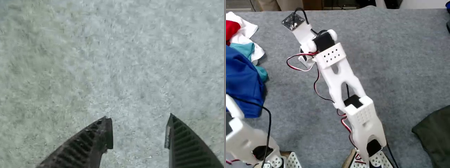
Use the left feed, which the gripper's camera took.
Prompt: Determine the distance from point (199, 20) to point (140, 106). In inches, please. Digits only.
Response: 4.2

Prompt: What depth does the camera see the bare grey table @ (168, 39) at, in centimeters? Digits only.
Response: 23.0

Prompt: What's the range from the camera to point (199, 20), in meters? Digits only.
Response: 0.227

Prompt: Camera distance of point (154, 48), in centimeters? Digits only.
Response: 23.1

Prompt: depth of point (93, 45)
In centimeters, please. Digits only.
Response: 23.2

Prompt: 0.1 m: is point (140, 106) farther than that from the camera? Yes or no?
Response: Yes

